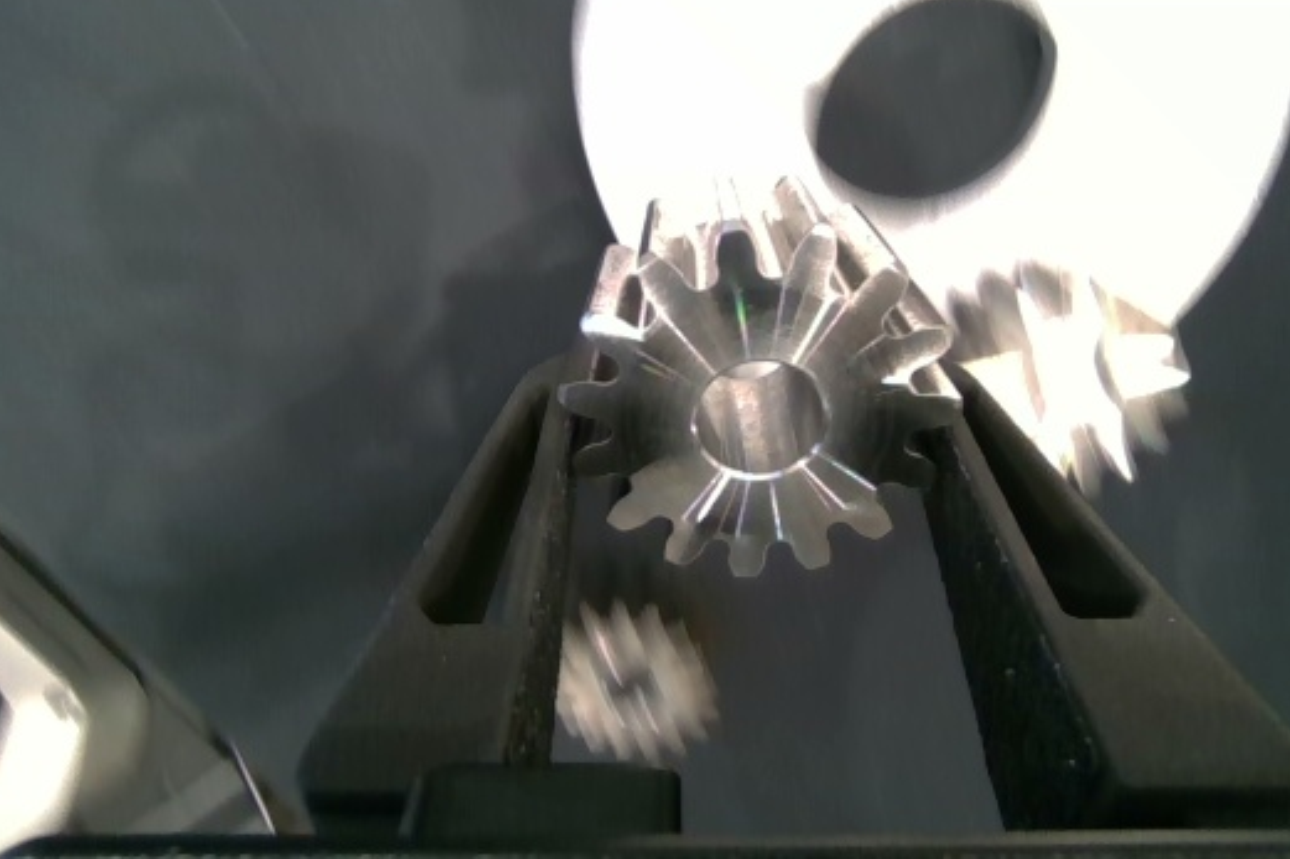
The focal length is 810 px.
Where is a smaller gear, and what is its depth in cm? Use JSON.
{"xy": [637, 694], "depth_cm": 20.6}
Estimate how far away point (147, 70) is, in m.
0.16
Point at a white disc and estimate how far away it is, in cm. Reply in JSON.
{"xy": [1120, 199], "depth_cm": 16.7}
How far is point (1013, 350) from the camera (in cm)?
15.4
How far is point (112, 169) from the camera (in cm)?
17.3
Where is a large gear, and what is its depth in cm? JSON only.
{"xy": [768, 330], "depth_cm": 9.6}
